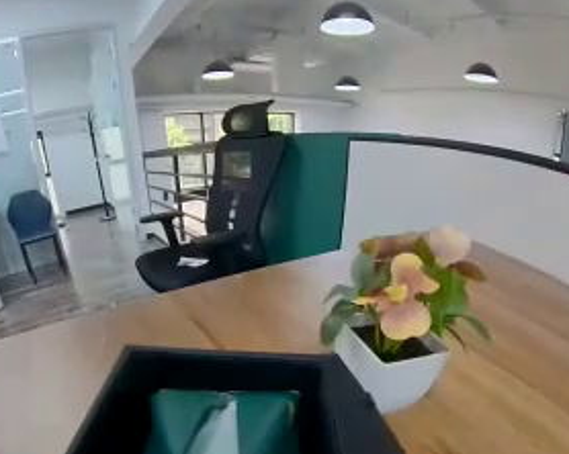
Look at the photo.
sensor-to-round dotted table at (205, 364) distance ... not in frame
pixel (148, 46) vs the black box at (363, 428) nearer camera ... the black box at (363, 428)
